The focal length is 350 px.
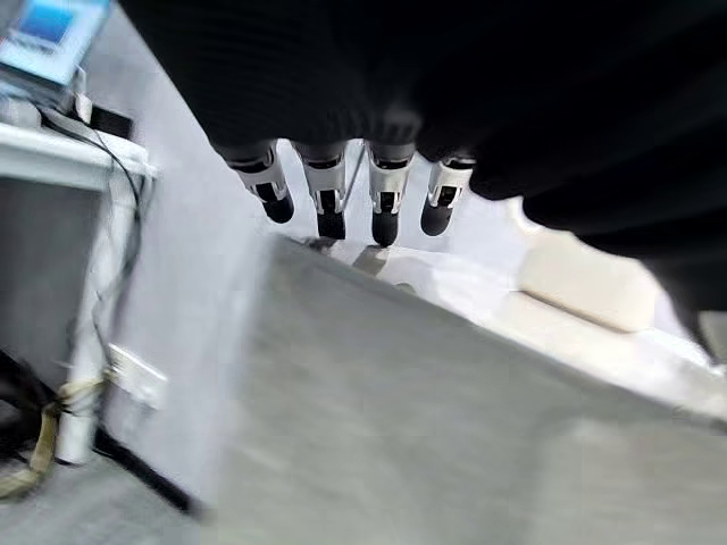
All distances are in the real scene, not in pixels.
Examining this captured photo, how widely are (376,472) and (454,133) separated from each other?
10.2 centimetres

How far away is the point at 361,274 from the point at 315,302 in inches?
0.77

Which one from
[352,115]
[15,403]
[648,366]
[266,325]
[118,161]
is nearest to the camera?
[352,115]

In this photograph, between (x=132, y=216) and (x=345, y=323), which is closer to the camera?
(x=345, y=323)

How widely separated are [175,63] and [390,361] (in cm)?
8.3

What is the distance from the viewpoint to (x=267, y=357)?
0.125 metres

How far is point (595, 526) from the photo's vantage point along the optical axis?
0.091 metres

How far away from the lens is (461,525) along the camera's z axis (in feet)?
0.348

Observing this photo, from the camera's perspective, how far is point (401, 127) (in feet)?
0.206

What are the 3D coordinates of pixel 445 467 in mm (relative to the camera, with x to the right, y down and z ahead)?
(23, 52, 105)

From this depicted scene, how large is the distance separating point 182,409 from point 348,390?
2.342 feet

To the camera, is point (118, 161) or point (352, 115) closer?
point (352, 115)

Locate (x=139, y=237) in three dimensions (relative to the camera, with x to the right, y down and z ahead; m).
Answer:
(-0.440, -0.108, 0.679)

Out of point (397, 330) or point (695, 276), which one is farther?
point (397, 330)

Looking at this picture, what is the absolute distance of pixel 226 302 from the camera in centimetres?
64.5

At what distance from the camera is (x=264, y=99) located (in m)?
0.062

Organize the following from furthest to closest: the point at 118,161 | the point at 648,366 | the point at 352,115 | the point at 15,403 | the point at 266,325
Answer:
the point at 15,403, the point at 118,161, the point at 266,325, the point at 648,366, the point at 352,115

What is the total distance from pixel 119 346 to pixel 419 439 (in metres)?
0.828

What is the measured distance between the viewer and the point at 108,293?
646 mm

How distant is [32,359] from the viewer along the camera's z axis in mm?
800

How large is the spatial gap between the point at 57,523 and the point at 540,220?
967 mm

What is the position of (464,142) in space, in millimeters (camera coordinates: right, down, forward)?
(16, -26, 60)

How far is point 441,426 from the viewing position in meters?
0.102
